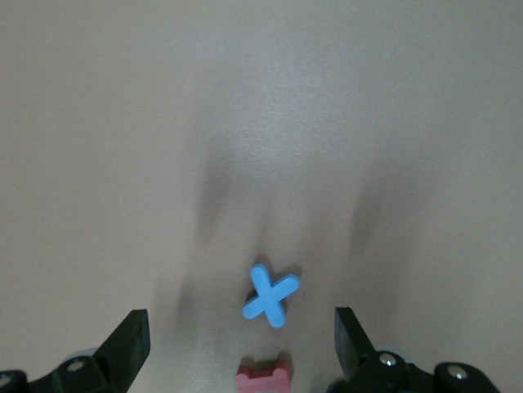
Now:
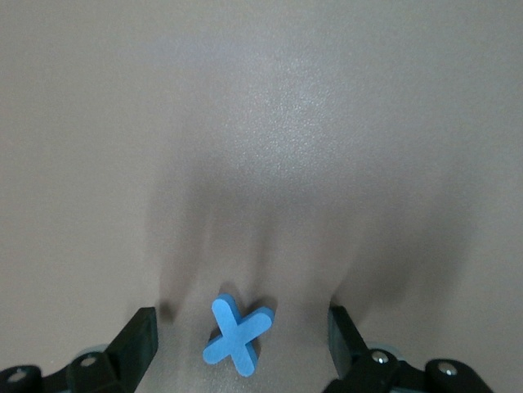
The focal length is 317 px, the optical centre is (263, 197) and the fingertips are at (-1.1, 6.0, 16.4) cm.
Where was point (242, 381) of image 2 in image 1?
[273, 332]
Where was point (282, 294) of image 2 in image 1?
[306, 263]
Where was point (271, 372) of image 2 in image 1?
[297, 324]
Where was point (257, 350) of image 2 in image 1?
[286, 307]
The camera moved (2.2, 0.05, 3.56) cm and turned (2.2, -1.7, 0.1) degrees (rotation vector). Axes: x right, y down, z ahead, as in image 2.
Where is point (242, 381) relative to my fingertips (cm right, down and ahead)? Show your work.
Match in image 1: (273, 332)
Lens distortion: small
Corrected for the turn = (273, 332) rotated by (-2.2, 1.7, -0.1) degrees = (283, 347)
Parallax in x = 283 - 242 = 41 px
Pixels from centre = 283 - 263 = 20 px
Depth = (focal length · move right - pixels from centre · move ahead) / parallax = (317 · 2.2 - 20 · 3.56) / 41 = (697.4 - 71.2) / 41 = 626.2 / 41 = 15.3 cm
Right of the camera = (x - centre x) · depth / focal length = (242 - 263) · 15.3 / 317 = -1.0 cm
Down from the camera = (y - centre y) · depth / focal length = (381 - 197) · 15.3 / 317 = 8.9 cm
From the fingertips = (right, down, depth) - fingertips = (-1.0, 8.9, 15.3) - (-1.1, 6.0, 16.4) = (0.1, 2.9, -1.1) cm
Between the fingers? no
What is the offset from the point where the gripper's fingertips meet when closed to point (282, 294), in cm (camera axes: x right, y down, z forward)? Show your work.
Match in image 1: (306, 263)
Lens distortion: small
Corrected for the turn = (306, 263) rotated by (-2.2, 1.7, -0.1) degrees = (316, 276)
Parallax in x = 316 - 282 = 34 px
Pixels from centre = 316 - 263 = 53 px
Depth = (focal length · move right - pixels from centre · move ahead) / parallax = (317 · 2.2 - 53 · 3.56) / 34 = (697.4 - 188.68) / 34 = 508.72 / 34 = 15.0 cm
Right of the camera = (x - centre x) · depth / focal length = (282 - 263) · 15.0 / 317 = 0.9 cm
Down from the camera = (y - centre y) · depth / focal length = (294 - 197) · 15.0 / 317 = 4.6 cm
From the fingertips = (right, down, depth) - fingertips = (0.9, 4.6, 15.0) - (-1.1, 6.0, 16.4) = (2.0, -1.4, -1.4) cm
Between the fingers? maybe
